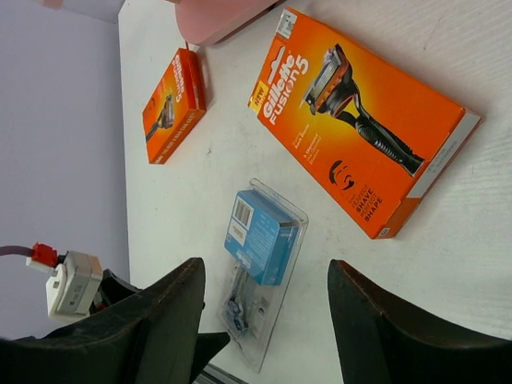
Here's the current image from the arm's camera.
distance from camera to the orange pack at (372, 132), in cm? Format: JSON
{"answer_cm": 24.5}
Verify: width of the orange pack at (372, 132) > 4 cm? Format: JSON
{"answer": true}
